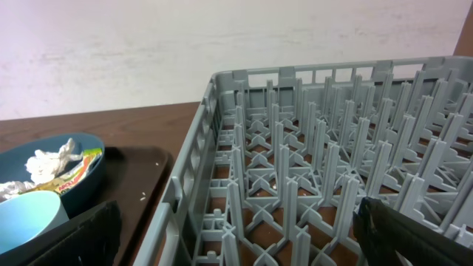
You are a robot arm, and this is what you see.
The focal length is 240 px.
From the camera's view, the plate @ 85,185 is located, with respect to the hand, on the left.
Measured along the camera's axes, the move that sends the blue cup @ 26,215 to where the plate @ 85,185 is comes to 1.2 cm to the right, 1.2 cm up and 7.6 cm forward.
